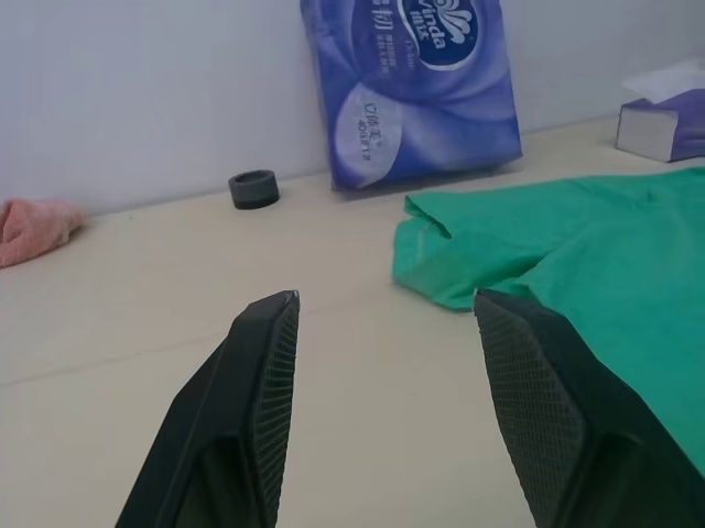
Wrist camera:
**How far away does the surface at x=34, y=233 sit from the point where this was shot, in centimeters? Use a full sentence.**
Along the camera's viewing axis, the surface at x=34, y=233 is 50.0 cm out.

**The surface at x=262, y=429 is how far from the camera, in centimeters? Use a full sentence.**
Looking through the camera, the surface at x=262, y=429 is about 6.7 cm away.

**Which would the camera see as farther away: the surface at x=539, y=275 or the surface at x=525, y=418? Use a full sentence.**
Of the surface at x=539, y=275 and the surface at x=525, y=418, the one sitting further away is the surface at x=539, y=275.

**Judging by depth only, is the surface at x=608, y=179 nearer to the viewer than the surface at x=546, y=393? (yes/no)**
No.

**distance camera the surface at x=375, y=24
[centimeters] Use a full sentence.**
The picture puts the surface at x=375, y=24 at a depth of 49.9 cm.

